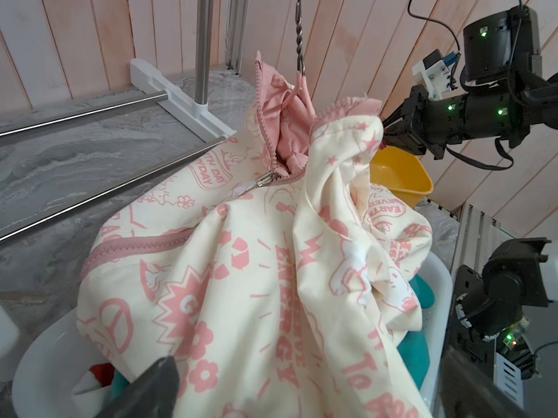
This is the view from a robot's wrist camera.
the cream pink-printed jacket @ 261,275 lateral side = left
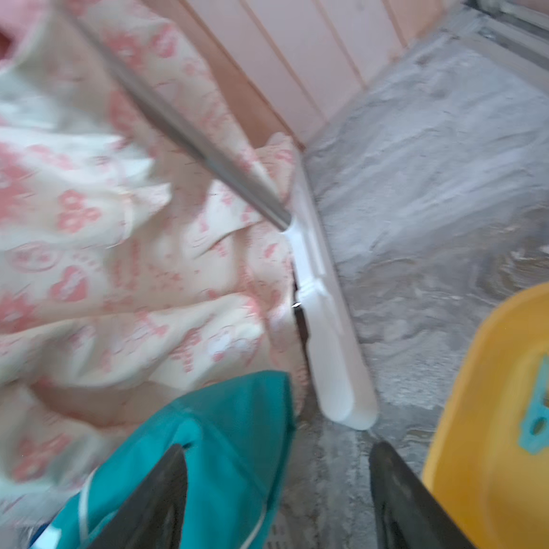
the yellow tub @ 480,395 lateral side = right
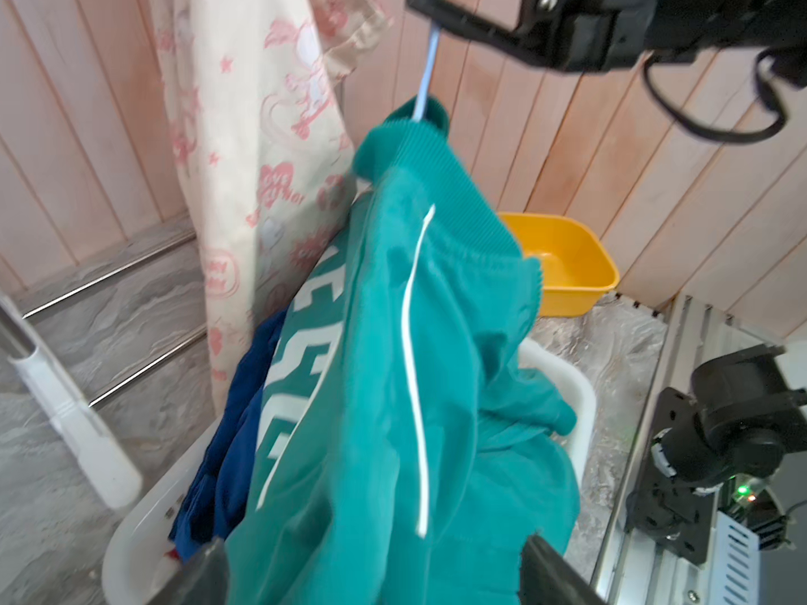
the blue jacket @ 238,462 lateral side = left
